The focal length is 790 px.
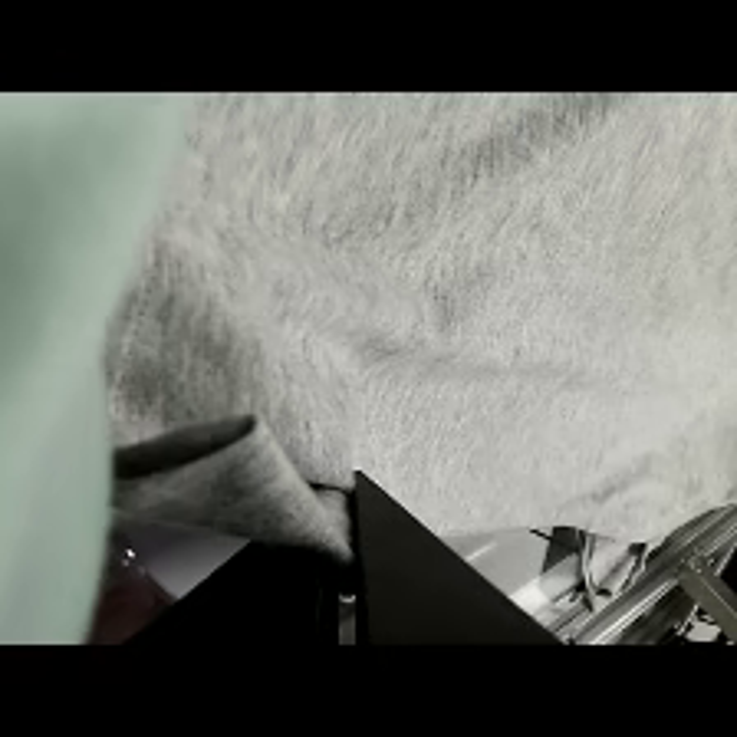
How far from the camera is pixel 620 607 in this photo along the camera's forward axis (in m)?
0.540

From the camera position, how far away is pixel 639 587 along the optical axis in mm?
558

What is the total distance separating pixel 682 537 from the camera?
593 mm

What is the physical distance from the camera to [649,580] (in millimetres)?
565

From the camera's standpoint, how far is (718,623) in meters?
0.552

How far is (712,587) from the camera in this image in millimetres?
572
